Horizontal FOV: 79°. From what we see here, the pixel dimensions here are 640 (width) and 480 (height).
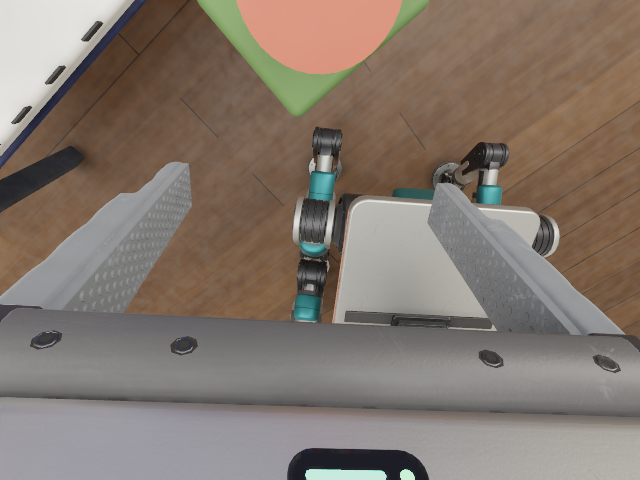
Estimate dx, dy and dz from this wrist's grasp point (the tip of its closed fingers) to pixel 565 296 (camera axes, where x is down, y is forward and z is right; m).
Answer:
(0.041, -0.090, 0.078)

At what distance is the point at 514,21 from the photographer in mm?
1003

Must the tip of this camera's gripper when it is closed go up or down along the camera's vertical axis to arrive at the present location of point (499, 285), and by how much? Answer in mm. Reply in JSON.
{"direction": "down", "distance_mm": 41}

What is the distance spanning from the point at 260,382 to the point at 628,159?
1.51 meters

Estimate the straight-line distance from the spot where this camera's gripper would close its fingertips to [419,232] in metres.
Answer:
0.54

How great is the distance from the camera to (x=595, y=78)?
1.08 meters

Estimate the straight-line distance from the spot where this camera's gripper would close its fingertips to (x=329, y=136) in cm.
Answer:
73.6

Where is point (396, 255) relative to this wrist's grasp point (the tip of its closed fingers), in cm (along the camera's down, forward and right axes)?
(5.4, 52.5, 14.8)

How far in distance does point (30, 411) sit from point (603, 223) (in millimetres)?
1592

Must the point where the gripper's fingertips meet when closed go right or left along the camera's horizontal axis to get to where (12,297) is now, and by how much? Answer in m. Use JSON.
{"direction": "left", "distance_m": 0.071}

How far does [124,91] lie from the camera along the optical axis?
104.6cm

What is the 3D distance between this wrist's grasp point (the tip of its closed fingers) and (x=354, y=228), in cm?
49.9

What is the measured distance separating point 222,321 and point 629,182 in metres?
1.54

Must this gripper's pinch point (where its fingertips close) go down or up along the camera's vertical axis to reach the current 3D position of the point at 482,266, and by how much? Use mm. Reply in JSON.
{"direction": "down", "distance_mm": 35}

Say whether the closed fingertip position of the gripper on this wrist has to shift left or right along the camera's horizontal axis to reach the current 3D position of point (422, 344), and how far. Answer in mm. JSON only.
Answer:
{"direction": "right", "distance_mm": 24}

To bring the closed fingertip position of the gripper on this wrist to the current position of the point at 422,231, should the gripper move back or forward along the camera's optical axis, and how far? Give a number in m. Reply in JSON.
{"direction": "forward", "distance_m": 0.503}

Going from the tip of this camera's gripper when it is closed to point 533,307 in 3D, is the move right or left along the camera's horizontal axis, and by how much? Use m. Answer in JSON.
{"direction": "right", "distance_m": 0.069}

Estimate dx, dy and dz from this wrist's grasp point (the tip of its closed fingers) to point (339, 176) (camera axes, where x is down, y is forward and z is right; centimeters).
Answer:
(-17.0, 97.7, 6.3)

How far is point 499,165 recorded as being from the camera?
38.01 inches

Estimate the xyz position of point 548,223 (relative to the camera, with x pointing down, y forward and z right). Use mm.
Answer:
(-34, 808, 477)
